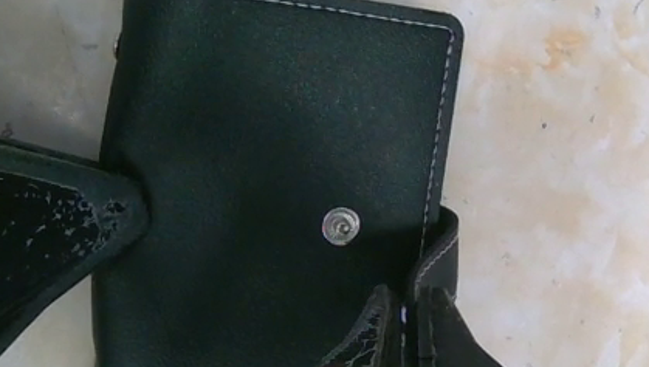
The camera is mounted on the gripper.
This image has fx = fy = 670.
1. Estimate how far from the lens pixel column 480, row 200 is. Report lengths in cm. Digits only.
18.5
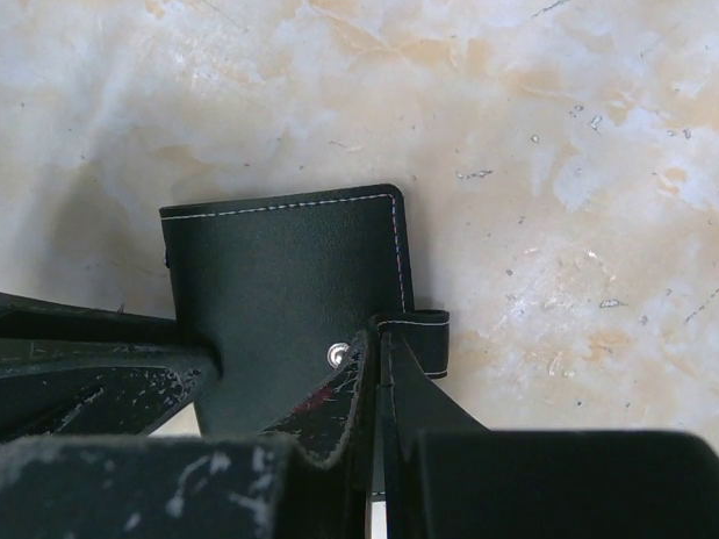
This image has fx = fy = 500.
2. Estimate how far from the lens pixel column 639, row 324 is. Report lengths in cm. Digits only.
16.1
